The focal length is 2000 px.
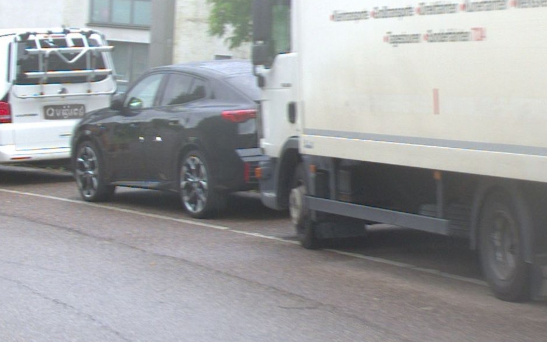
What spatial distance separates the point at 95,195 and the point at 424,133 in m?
9.89

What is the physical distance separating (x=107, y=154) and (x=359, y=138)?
7.69m

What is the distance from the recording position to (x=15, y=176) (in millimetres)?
26560

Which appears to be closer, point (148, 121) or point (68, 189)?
point (148, 121)

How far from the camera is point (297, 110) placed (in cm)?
1755

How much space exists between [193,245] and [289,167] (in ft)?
3.84

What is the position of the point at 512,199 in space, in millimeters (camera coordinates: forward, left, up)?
(13115, -1568, -182)

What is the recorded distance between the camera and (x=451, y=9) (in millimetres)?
13580

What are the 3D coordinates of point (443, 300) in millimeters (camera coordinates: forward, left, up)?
(13555, -1154, -873)

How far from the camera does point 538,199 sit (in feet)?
41.9

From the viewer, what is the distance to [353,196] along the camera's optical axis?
16103mm

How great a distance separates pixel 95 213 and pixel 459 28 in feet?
28.3

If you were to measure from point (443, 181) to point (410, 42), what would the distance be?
7.15ft

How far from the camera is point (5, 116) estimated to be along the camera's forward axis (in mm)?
25389

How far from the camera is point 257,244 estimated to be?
17.7 m

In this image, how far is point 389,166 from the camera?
16.4m

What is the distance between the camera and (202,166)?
68.0 ft

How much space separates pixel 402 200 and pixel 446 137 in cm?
245

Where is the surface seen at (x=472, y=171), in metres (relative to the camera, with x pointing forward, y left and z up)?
(13.38, -1.33, 0.00)
